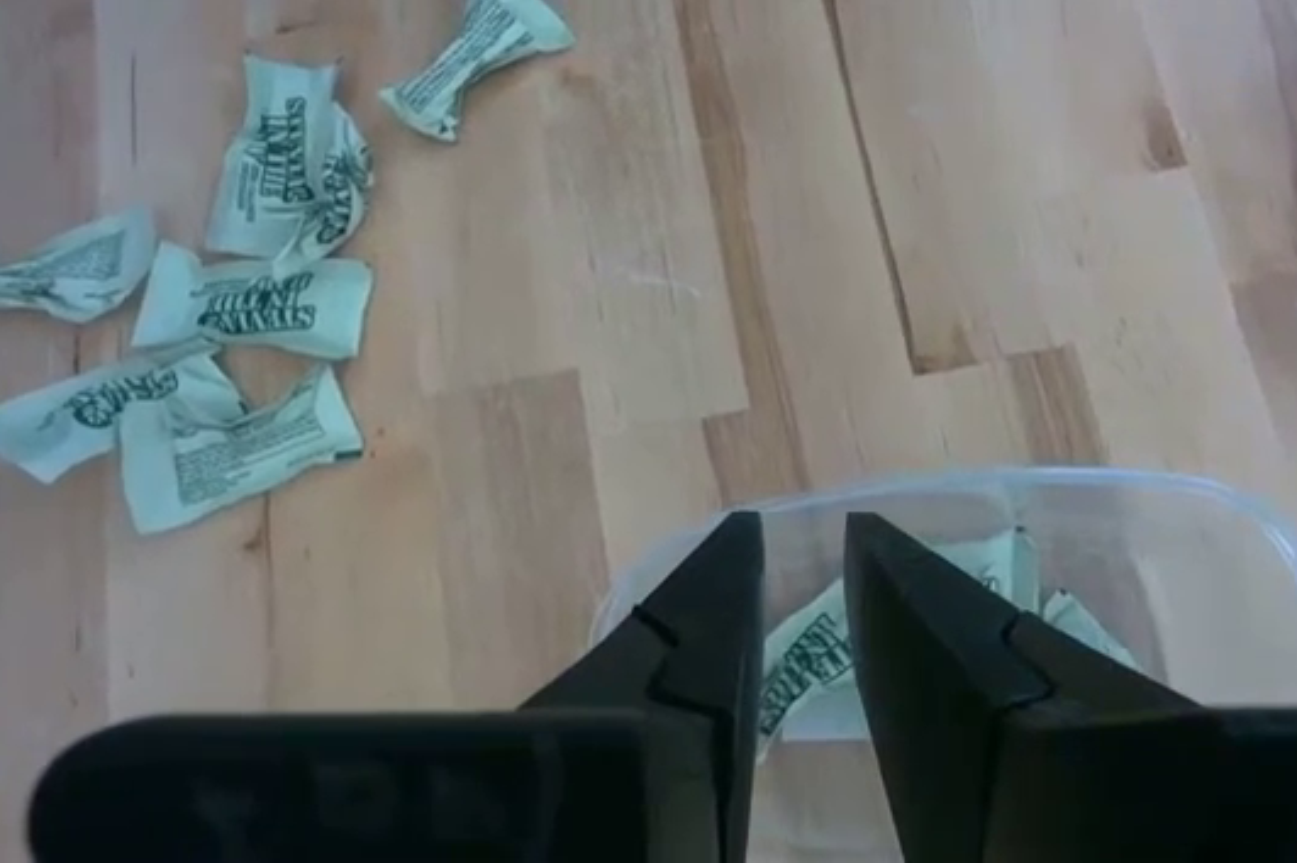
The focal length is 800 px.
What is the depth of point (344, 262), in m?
0.219
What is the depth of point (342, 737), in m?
0.034
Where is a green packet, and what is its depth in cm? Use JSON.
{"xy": [47, 432], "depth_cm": 19.8}
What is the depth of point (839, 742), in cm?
19.2
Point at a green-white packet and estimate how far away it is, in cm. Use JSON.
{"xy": [237, 305], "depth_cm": 21.7}
